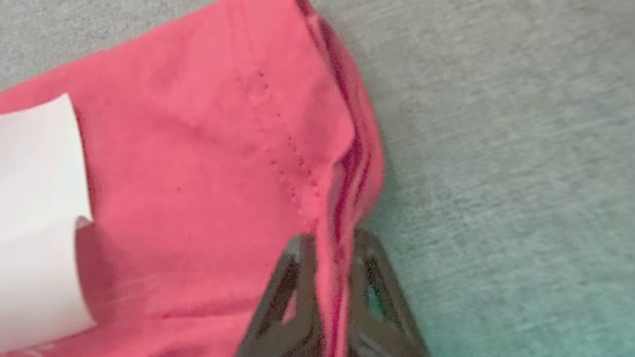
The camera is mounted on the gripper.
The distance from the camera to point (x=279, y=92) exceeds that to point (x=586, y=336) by 3.1 cm.
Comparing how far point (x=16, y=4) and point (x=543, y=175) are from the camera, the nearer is point (x=543, y=175).
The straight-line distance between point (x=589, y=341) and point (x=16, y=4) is 19.9 cm.
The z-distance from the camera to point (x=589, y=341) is 8.7 cm.
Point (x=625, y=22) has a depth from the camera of 11.8 cm.
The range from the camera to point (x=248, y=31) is 12.9 cm.
